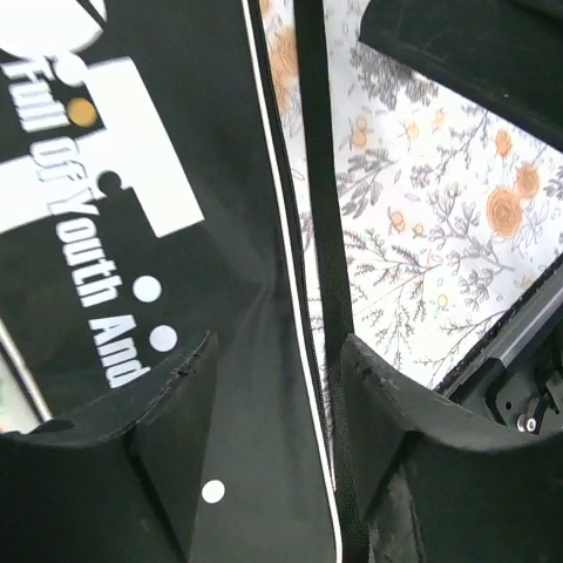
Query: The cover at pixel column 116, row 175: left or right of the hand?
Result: left
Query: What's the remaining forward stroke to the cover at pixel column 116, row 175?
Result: roughly 95 mm
